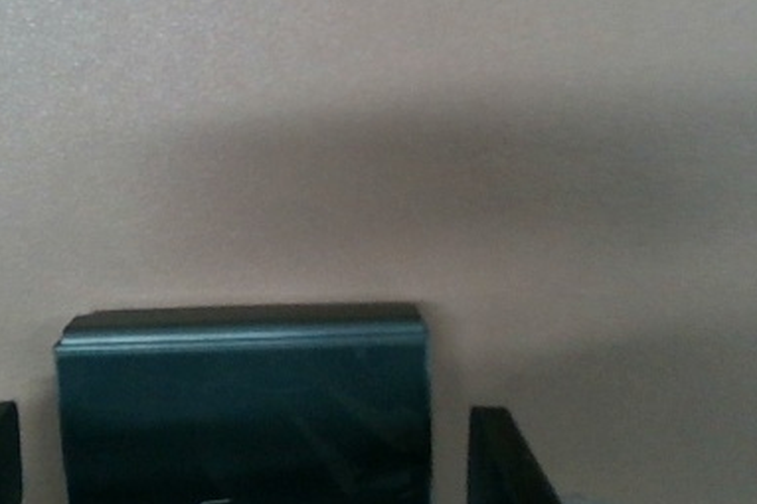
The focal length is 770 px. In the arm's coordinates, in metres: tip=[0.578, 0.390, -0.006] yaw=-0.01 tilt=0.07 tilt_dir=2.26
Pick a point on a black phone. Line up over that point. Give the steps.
Black phone: pixel (242, 461)
Where the gripper would land: (251, 425)
Offset right in the picture ≈ 0.000 m
Offset up in the picture ≈ 0.001 m
Picture right, in the arm's axes = (cos(yaw), sin(yaw)) = (cos(-0.01), sin(-0.01)) = (1.000, -0.010)
Picture up, in the arm's axes = (-sin(yaw), cos(yaw)) = (0.010, 1.000)
Move = offset right × picture right + offset up × picture up = 0.000 × (1.000, -0.010) + 0.001 × (0.010, 1.000) = (0.000, 0.001) m
New position = tip + move = (0.578, 0.390) + (0.000, 0.001) = (0.578, 0.391) m
Length of the move = √(0.000² + 0.001²) = 0.001 m
Lined up before moving (within 0.02 m)? 0.001 < 0.02, so yes
